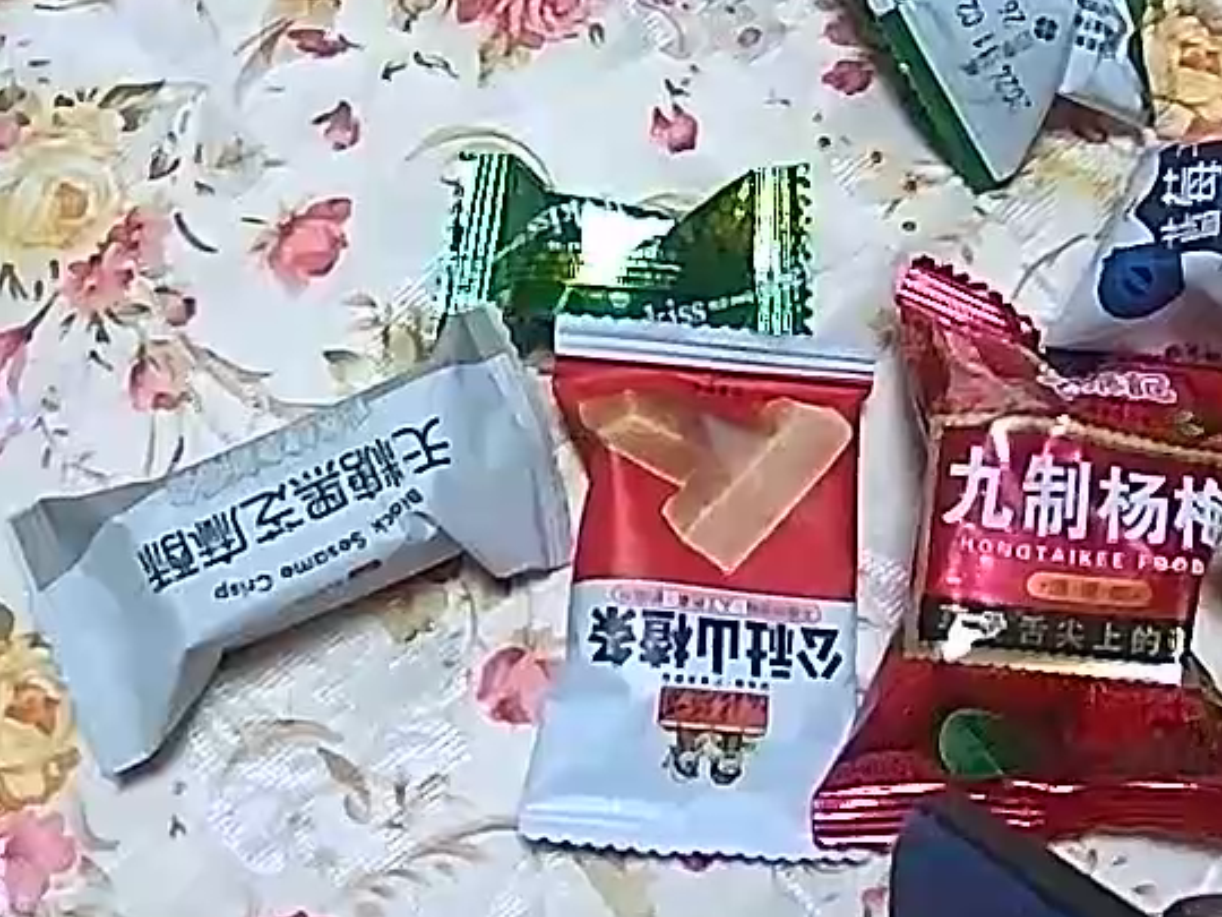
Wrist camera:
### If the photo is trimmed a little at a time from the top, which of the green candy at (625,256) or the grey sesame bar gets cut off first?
the green candy

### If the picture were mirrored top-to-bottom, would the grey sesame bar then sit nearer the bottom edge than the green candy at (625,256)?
no

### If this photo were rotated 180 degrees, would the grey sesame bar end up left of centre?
no

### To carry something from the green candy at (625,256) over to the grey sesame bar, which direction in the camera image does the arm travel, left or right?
left

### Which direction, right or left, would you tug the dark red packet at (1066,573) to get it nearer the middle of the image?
left

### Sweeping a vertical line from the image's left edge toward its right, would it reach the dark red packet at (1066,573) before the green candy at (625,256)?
no

